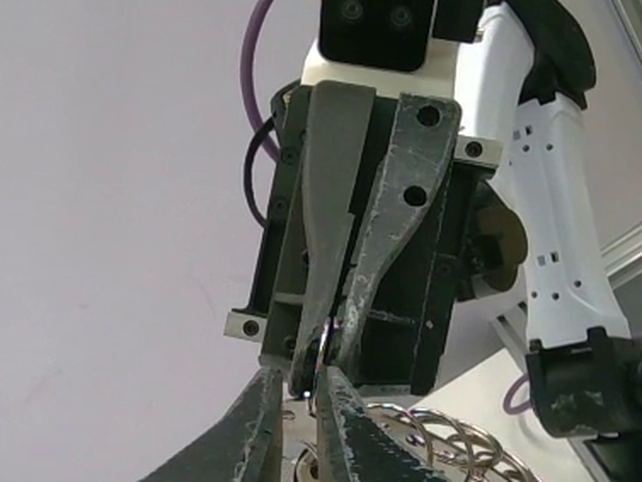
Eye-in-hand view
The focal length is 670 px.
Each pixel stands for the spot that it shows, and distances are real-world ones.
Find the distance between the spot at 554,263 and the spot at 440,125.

311 millimeters

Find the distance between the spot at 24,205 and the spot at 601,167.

638 millimeters

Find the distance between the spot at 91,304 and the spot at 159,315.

79 millimeters

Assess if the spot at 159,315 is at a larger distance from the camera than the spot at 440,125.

yep

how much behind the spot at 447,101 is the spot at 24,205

481 millimeters

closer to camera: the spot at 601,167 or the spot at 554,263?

the spot at 554,263

